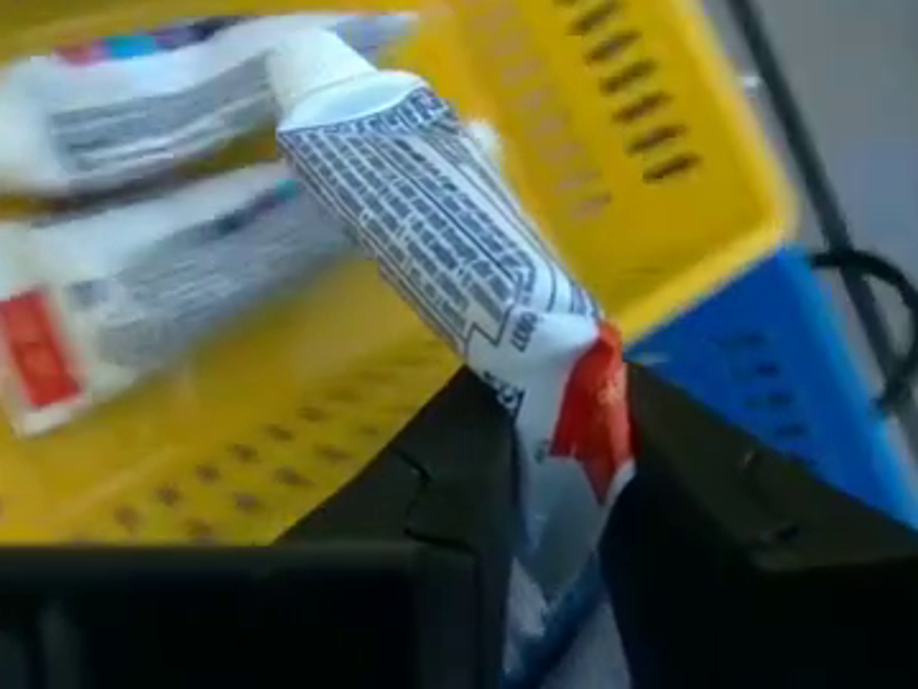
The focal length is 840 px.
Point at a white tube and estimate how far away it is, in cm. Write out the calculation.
Position in the image: (77, 128)
Edge pixels: (133, 60), (153, 173)
Size in pixels = √((153 - 133)² + (173 - 60)²) = 115 px
Actual size ≈ 2.0 cm
Depth = focal length × actual size / size in pixels = 840 × 2.0 / 115 = 14.6 cm
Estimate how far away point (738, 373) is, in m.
0.175
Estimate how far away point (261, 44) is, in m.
0.160
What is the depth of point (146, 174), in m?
0.154
